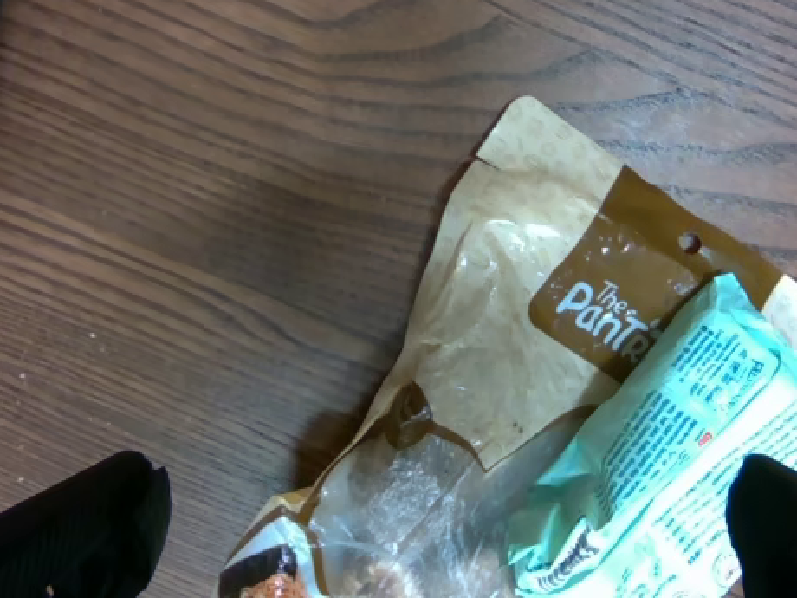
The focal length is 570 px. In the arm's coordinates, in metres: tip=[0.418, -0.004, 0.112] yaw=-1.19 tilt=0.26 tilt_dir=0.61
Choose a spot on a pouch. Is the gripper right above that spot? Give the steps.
Pouch: at (513, 340)
Spot straight below the gripper: (441, 335)
Gap right in the picture: about 0.024 m
Gap up in the picture: about -0.002 m
Picture right, in the arm's axes = (cos(yaw), sin(yaw)) = (cos(-1.19), sin(-1.19)) = (0.372, -0.928)
Picture up, in the arm's axes = (-sin(yaw), cos(yaw)) = (0.928, 0.372)
Move = gap right * picture right + gap up * picture up = 0.024 * (0.372, -0.928) + (-0.002) * (0.928, 0.372) = (0.007, -0.023) m
Goal = tip + move = (0.418, -0.004) + (0.007, -0.023) = (0.425, -0.027) m
Distance to move = sqrt(0.007^2 + (-0.023)^2) = 0.024 m
Lined up (within 0.02 m)? 0.024 >= 0.02, so no
